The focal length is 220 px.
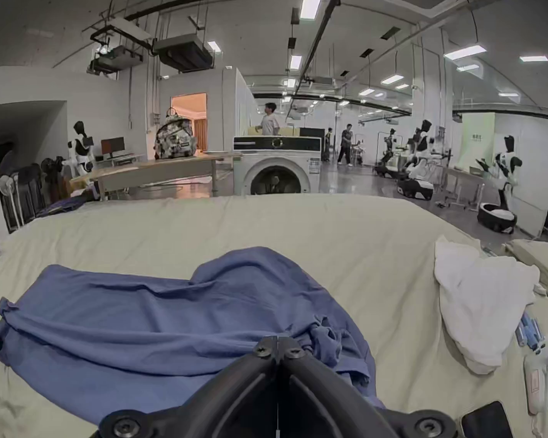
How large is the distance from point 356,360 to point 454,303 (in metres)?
0.22

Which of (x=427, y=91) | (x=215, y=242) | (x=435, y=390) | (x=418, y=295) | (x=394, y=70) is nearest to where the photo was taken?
(x=435, y=390)

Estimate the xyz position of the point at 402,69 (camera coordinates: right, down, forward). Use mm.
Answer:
(4151, -5078, 5384)

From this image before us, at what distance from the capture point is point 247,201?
0.85 m

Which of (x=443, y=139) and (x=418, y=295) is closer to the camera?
(x=418, y=295)

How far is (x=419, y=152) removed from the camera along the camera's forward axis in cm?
348.7

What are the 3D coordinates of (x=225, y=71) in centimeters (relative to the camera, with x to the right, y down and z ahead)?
(-138.2, -431.6, 538.6)

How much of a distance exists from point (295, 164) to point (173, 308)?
1.28 metres

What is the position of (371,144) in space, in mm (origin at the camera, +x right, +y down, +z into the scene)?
(3304, -2631, 6842)

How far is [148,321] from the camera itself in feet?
0.87

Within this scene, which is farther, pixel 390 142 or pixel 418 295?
pixel 390 142

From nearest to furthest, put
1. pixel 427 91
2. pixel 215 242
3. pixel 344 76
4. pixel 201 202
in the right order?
1. pixel 215 242
2. pixel 201 202
3. pixel 427 91
4. pixel 344 76

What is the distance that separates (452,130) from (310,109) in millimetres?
4766

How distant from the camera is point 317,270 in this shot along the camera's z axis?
0.41 meters

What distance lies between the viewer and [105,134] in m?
4.32

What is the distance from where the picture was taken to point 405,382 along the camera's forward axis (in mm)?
175

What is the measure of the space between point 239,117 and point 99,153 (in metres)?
4.11

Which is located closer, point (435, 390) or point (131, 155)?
point (435, 390)

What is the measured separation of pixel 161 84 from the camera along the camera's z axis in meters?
5.33

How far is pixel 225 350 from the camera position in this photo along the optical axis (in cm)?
22.6

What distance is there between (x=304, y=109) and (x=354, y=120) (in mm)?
1792

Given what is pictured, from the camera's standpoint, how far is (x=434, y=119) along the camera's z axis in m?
4.84

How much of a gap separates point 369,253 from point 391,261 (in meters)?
0.06
